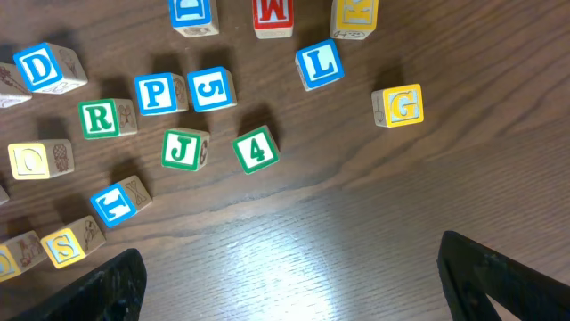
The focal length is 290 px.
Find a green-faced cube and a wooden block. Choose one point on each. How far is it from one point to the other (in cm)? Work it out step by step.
Green-faced cube: at (108, 117), depth ≈ 22.8 cm
Wooden block: at (42, 157), depth ≈ 23.4 cm
Offset across the image ≈ 6.6 cm
Depth offset = 23.4 − 22.8 = 0.6 cm
Total distance = √(offset across the image² + depth offset²) = √(6.6² + 0.6²) = 6.6 cm
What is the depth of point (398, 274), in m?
0.283
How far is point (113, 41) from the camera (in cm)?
24.8
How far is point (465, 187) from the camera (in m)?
0.268
